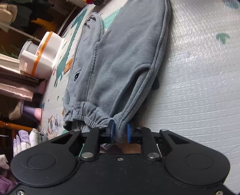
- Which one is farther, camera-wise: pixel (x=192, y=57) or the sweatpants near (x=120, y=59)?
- Farther: the sweatpants near (x=120, y=59)
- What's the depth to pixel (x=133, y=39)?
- I'd estimate 197 millimeters.
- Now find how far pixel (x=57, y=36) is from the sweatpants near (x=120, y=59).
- It comes to 857 millimeters.
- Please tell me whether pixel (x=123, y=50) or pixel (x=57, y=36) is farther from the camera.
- Pixel (x=57, y=36) is farther.
